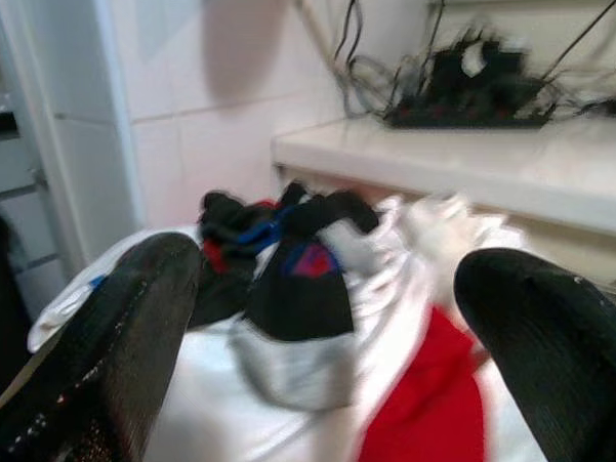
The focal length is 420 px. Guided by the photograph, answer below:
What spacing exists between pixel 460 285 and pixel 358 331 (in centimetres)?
9.9

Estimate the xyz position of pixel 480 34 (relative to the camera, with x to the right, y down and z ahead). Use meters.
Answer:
(0.343, -0.393, 0.821)

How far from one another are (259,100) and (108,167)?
205 mm

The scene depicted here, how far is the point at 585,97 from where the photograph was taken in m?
0.762

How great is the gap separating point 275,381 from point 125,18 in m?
0.345

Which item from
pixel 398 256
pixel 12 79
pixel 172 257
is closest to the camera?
pixel 172 257

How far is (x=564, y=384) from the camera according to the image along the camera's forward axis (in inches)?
2.72

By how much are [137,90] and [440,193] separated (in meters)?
0.331

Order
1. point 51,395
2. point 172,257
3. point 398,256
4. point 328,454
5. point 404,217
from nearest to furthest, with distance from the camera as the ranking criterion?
point 51,395 → point 172,257 → point 328,454 → point 398,256 → point 404,217

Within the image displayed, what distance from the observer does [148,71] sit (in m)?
0.391

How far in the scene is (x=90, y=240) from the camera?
500mm

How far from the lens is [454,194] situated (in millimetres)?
456

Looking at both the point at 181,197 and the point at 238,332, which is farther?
the point at 181,197

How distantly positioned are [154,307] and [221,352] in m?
0.141

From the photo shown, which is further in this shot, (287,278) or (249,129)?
(249,129)

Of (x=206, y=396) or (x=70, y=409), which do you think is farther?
(x=206, y=396)

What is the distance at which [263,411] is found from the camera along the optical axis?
0.614 ft

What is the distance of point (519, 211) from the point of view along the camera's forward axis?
16.75 inches

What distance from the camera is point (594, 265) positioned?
40.4 centimetres

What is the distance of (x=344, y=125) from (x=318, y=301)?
1.663 feet

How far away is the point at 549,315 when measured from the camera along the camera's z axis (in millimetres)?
71

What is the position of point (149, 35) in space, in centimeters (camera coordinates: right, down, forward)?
(-15.0, -18.4, 38.4)

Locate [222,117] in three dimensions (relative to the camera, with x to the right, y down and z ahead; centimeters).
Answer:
(-10.0, -13.4, 48.3)
